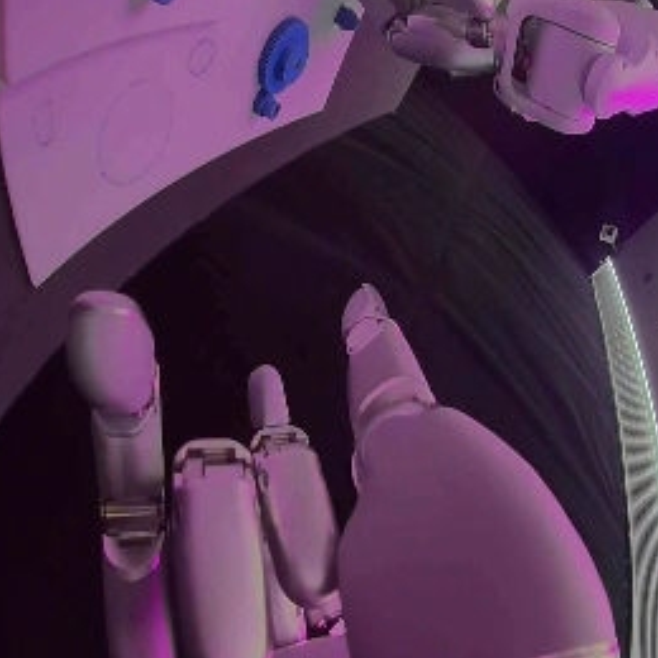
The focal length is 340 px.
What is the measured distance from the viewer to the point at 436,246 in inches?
52.40

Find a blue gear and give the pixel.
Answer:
(284, 54)

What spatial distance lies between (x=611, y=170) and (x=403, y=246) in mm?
2643

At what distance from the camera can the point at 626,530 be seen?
965mm

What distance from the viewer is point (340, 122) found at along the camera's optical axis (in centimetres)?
58.2

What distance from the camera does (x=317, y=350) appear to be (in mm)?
791

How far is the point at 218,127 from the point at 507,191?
280.2 centimetres

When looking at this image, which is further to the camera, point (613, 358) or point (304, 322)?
point (613, 358)

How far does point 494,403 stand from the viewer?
0.97 m

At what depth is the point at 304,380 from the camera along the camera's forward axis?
0.73 meters

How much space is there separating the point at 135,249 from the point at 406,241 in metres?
1.07

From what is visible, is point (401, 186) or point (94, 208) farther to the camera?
point (401, 186)

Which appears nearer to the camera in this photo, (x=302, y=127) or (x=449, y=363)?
(x=302, y=127)

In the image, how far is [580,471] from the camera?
100.9 cm

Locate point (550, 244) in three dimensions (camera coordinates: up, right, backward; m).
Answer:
(0.632, 1.730, -2.391)

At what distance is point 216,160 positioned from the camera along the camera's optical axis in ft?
1.08

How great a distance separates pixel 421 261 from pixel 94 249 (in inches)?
43.43

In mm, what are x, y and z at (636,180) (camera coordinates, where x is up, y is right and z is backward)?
(1270, 2661, -2264)
